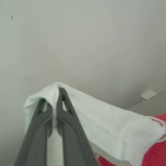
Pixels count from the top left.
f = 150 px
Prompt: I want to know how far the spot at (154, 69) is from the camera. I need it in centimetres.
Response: 55.8 cm from the camera.

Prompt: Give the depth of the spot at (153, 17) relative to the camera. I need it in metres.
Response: It's about 0.436 m away.

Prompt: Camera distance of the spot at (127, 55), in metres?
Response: Close to 0.461 m.

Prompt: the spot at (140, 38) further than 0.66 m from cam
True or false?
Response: false

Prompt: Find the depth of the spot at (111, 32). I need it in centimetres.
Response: It's 39.0 cm away.

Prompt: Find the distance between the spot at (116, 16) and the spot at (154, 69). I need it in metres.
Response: I'd say 0.265 m.

